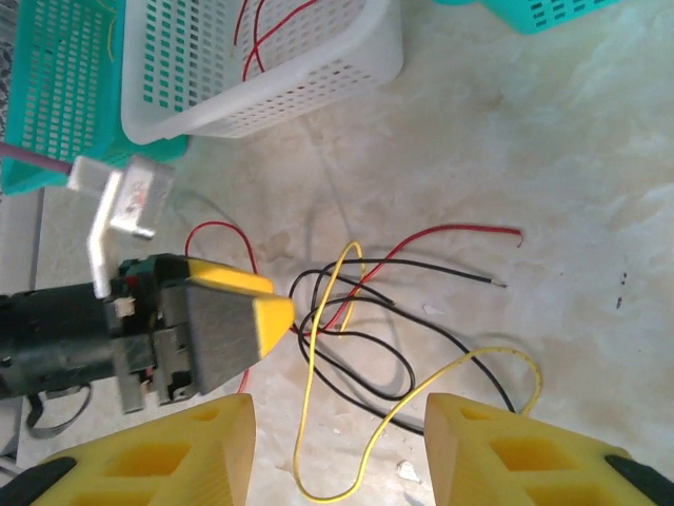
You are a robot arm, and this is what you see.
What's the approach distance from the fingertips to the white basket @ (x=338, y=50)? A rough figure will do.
20 cm
